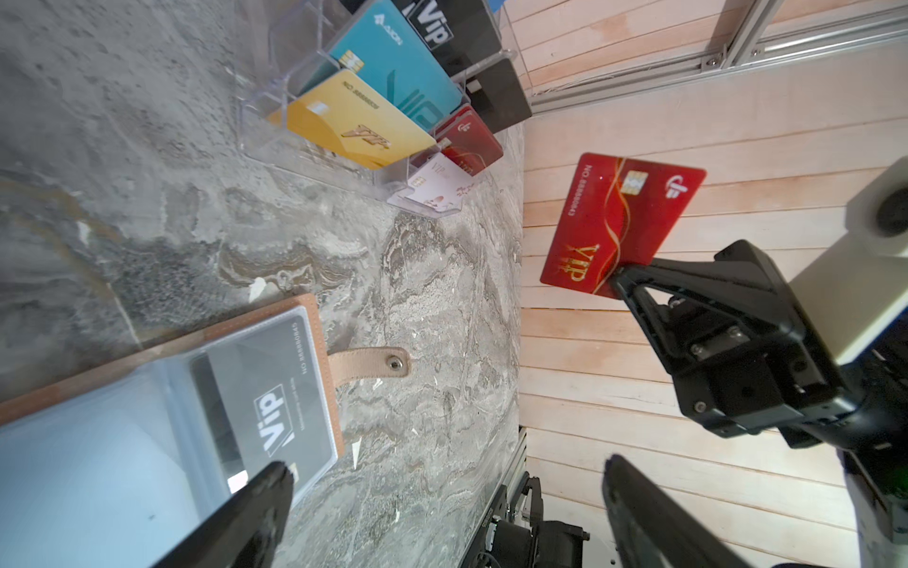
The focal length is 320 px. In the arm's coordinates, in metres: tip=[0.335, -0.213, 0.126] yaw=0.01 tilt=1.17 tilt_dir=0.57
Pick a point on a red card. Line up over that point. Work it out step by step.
Red card: pixel (629, 198)
Spot straight below the gripper: (226, 423)
Offset right in the picture: about 0.094 m
Offset up in the picture: about 0.097 m
Picture right, in the arm's axes = (cos(yaw), sin(yaw)) = (cos(0.01), sin(0.01)) = (1.000, 0.010)
Picture up, in the arm's axes = (-sin(yaw), cos(yaw)) = (-0.010, 1.000)
Move = offset right * picture right + offset up * picture up = 0.094 * (1.000, 0.010) + 0.097 * (-0.010, 1.000) = (0.093, 0.098) m
New position = tip + move = (0.335, -0.213) + (0.093, 0.098) = (0.428, -0.115) m
Distance to move = sqrt(0.093^2 + 0.098^2) = 0.135 m
Lined up before moving (within 0.02 m)? 0.135 >= 0.02, so no
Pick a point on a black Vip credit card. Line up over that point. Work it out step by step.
Black Vip credit card: pixel (455, 28)
Spot straight below the gripper: (226, 423)
Offset right in the picture: about 0.063 m
Offset up in the picture: about 0.184 m
Picture right, in the arm's axes = (cos(yaw), sin(yaw)) = (cos(0.01), sin(0.01)) = (1.000, 0.010)
Picture up, in the arm's axes = (-sin(yaw), cos(yaw)) = (-0.010, 1.000)
Move = offset right * picture right + offset up * picture up = 0.063 * (1.000, 0.010) + 0.184 * (-0.010, 1.000) = (0.061, 0.185) m
New position = tip + move = (0.335, -0.213) + (0.061, 0.185) = (0.396, -0.028) m
Distance to move = sqrt(0.061^2 + 0.185^2) = 0.195 m
Lined up before moving (within 0.02 m)? 0.195 >= 0.02, so no
